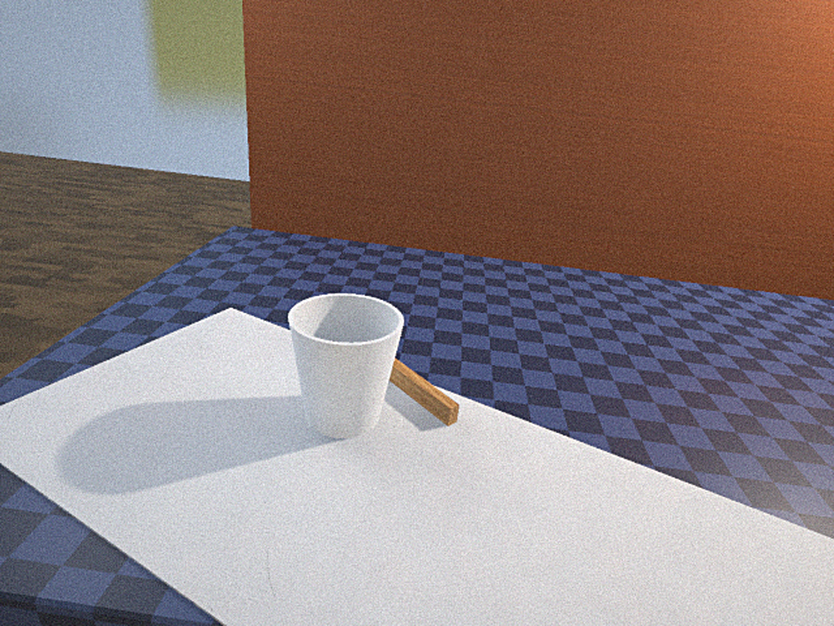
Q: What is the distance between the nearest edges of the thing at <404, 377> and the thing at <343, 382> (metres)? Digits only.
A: 0.028
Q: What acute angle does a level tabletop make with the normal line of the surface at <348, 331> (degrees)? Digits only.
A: 9
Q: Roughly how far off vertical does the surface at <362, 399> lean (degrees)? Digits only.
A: 8
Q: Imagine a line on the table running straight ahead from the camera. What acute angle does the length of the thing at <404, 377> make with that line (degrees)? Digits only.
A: 43
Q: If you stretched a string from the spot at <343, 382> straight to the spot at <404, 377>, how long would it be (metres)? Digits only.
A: 0.090
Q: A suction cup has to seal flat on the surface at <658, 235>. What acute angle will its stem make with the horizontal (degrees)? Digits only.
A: 0
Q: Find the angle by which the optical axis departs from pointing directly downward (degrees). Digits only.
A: 65
